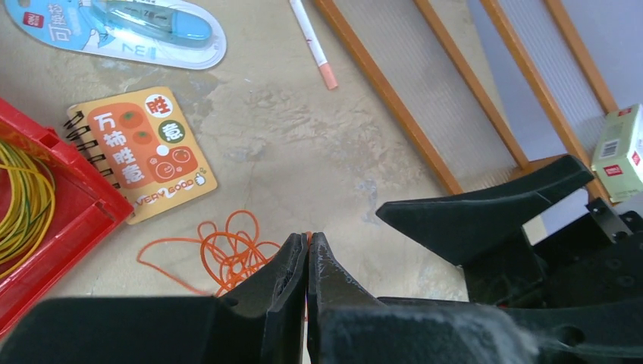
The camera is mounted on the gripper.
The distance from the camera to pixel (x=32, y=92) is 10 inches.
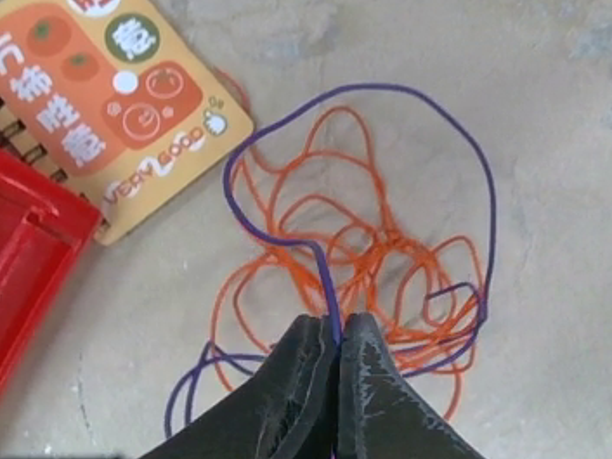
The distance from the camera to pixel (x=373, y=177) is 13 inches.
